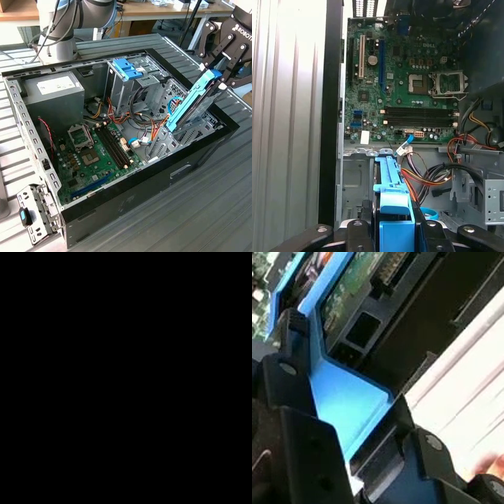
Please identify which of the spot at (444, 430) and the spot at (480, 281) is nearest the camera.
the spot at (480, 281)
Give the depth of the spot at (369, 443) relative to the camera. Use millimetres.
140mm
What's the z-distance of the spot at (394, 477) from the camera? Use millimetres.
126mm
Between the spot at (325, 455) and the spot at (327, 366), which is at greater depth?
the spot at (327, 366)
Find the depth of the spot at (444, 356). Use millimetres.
463mm
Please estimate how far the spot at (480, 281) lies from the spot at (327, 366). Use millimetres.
44mm
